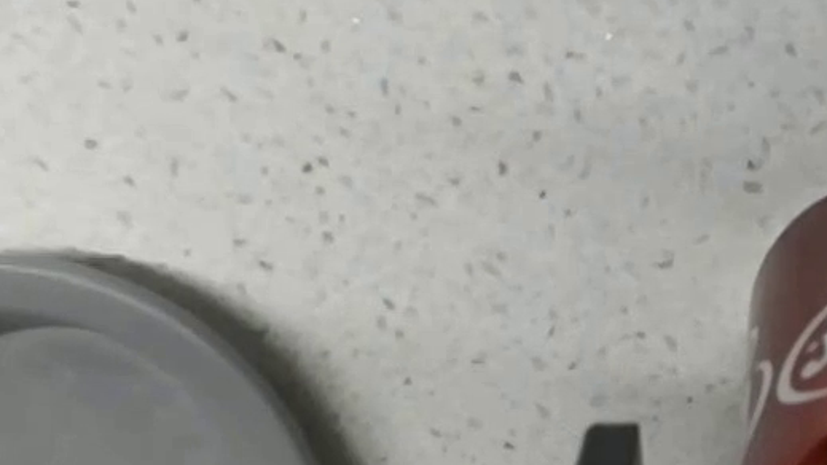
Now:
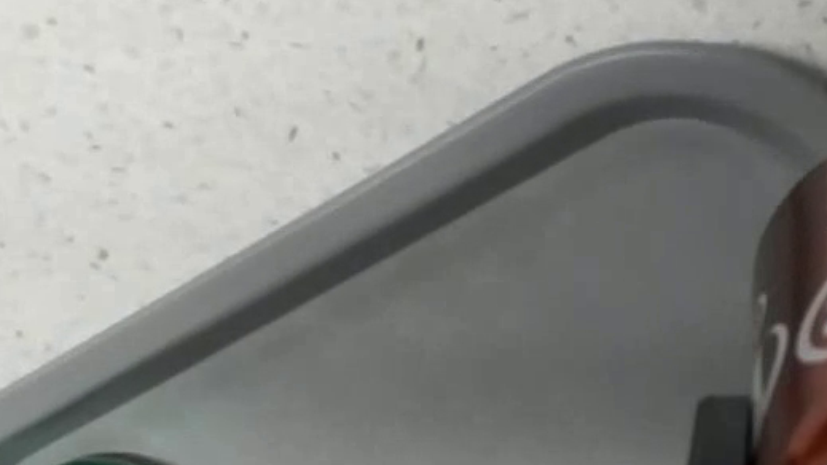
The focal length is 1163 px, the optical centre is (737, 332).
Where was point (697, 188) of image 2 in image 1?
[109, 405]
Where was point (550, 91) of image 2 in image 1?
out of view
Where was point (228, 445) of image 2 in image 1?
out of view
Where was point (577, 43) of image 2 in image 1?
out of view
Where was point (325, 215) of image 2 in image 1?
out of view
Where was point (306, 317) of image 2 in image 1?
out of view
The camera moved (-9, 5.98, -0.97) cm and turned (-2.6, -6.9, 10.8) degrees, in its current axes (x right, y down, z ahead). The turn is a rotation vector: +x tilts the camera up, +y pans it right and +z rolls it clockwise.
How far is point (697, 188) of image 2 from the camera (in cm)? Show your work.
Same point in image 1: (109, 405)
Lens distortion: small
Corrected for the turn = (109, 405) rotated by (2.6, 6.9, -10.8) degrees = (299, 447)
Parallax in x = 299 - 697 = -398 px
Pixels from centre = 299 - 737 = -438 px
Depth = (focal length * move right - pixels from centre * move ahead) / parallax = (1163 * (-9) - (-438) * (-0.97)) / (-398) = (-10467 - 424.86) / (-398) = -10891.86 / (-398) = 27.4 cm
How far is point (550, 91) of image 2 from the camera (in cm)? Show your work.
Same point in image 1: out of view, so can't triangulate
Estimated depth: about 25.0 cm
